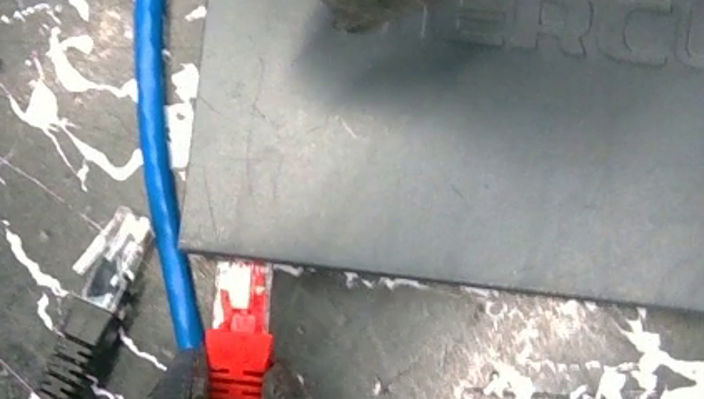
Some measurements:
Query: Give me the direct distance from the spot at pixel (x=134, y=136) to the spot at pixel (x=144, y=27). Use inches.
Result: Around 0.9 in.
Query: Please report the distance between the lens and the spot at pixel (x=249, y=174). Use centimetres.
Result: Roughly 13.6 cm.
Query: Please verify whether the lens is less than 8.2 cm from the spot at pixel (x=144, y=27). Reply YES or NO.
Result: NO.
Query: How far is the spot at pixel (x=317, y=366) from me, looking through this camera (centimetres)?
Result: 15.7 cm.
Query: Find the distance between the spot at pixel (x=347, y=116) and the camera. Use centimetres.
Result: Somewhere near 13.7 cm.
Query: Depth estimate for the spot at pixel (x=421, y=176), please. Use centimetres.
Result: That's 13.7 cm.
